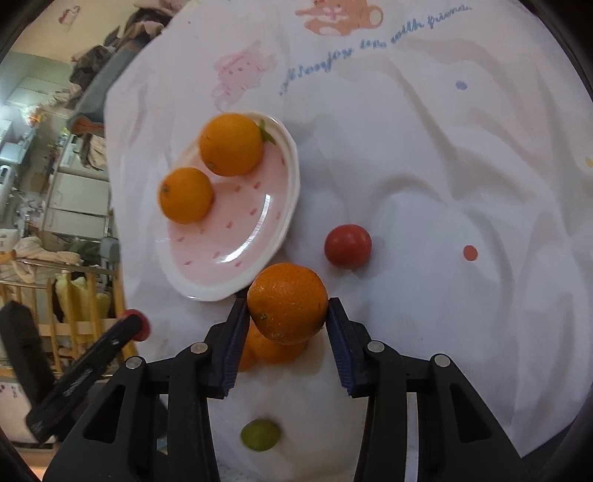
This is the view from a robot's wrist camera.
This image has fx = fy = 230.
To bring the round red tomato near (x=348, y=246) to the small green fruit near (x=259, y=435), should the robot move it toward the left or the right side of the image? Answer: Left
So in this shot, is the round red tomato near (x=348, y=246) right or left of the white printed cloth near (x=444, y=178)? Answer: Left
Is the round red tomato near (x=348, y=246) wider than a width of 2 centimeters? Answer: Yes
With the round red tomato near (x=348, y=246) as the fixed target, is the small green fruit near (x=259, y=435) moved down or up in the image? Answer: Up
Horizontal direction for moving the white printed cloth near (x=444, y=178) to the small round orange mandarin near (x=287, y=303)? (left/right) Answer: Left
Should the white printed cloth near (x=444, y=178) go down or up in the frame in order to reach the small round orange mandarin near (x=287, y=303)? Answer: Down
